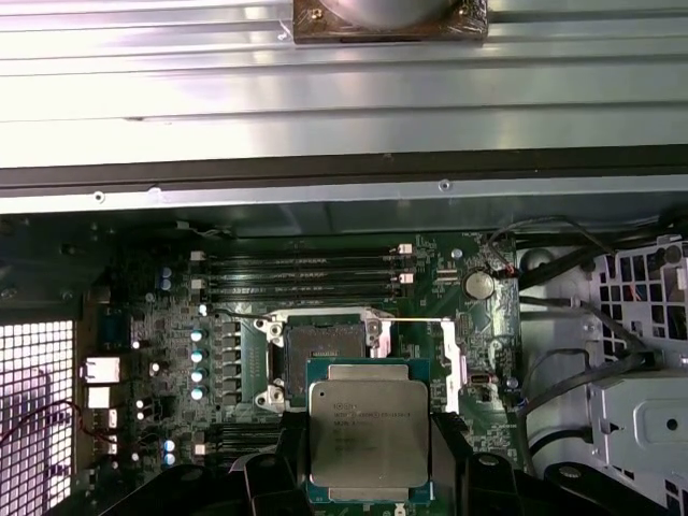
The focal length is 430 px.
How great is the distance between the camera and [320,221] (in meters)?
0.269

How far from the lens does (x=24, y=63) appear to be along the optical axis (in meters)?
0.348

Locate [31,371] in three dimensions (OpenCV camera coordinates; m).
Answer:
(-0.180, 0.062, 0.242)

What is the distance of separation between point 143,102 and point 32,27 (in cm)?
11.5

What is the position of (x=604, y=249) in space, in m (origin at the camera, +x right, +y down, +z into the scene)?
(0.186, -0.010, 0.301)

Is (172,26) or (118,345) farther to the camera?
(172,26)

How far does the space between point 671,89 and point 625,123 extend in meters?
0.046

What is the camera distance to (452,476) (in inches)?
4.55

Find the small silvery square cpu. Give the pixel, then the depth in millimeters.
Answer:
[370, 440], 151 millimeters

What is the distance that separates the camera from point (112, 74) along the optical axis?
1.141ft

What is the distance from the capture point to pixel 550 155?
16.6cm

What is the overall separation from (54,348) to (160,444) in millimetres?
101

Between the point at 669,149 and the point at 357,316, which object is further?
the point at 357,316

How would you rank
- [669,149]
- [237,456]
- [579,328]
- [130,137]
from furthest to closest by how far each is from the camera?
1. [130,137]
2. [579,328]
3. [237,456]
4. [669,149]

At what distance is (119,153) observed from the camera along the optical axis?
342 millimetres

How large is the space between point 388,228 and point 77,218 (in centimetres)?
19.1

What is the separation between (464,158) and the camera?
167mm

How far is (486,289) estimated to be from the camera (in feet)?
1.005
